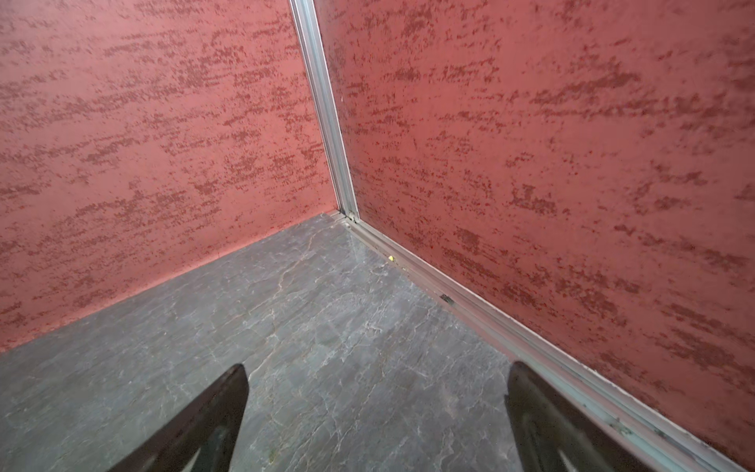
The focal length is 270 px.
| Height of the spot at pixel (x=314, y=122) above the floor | 16.1 centimeters |
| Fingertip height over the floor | 13.9 centimeters |
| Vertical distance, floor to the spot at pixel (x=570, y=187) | 12.1 centimeters |
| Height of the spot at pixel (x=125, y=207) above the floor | 12.0 centimeters |
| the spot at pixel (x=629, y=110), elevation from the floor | 17.7 centimeters |
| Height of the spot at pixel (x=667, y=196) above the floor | 12.9 centimeters |
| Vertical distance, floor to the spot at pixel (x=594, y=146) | 15.4 centimeters |
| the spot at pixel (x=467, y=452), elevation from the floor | 0.0 centimeters |
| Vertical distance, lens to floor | 22.8 centimeters |
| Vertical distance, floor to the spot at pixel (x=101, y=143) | 21.1 centimeters |
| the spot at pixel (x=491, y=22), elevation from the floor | 24.2 centimeters |
